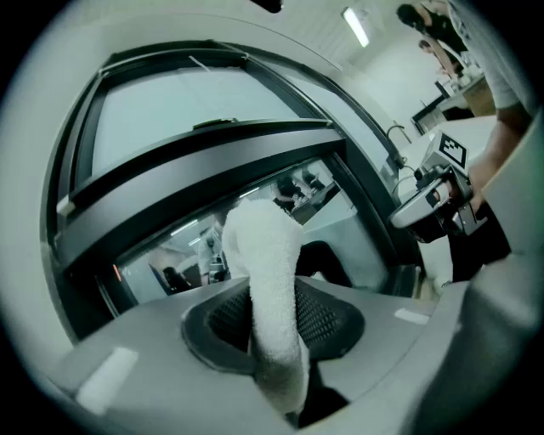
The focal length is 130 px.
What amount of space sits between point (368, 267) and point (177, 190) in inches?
40.84

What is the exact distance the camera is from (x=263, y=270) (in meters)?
0.07

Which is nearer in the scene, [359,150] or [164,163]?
[164,163]

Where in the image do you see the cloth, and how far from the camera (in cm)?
[269,281], 7.2 cm

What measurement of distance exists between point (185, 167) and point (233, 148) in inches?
4.02

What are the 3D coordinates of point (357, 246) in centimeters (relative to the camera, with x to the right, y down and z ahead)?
(54.8, 20.7, 71.5)

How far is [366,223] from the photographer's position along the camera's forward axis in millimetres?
602

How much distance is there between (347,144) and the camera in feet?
1.62

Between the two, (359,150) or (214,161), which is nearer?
(214,161)

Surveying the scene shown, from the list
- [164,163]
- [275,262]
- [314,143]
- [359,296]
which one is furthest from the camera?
[314,143]

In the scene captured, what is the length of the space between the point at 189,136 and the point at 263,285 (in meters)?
0.28

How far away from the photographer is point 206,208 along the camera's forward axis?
28.3cm

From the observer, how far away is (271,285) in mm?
71

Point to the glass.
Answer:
(171,258)

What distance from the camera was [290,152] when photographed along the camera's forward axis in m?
0.31

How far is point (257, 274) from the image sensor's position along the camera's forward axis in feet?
0.25

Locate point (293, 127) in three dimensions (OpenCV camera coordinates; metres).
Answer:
(0.070, -0.279, 0.358)

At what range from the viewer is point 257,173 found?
0.31 metres

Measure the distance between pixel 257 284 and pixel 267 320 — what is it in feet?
0.08
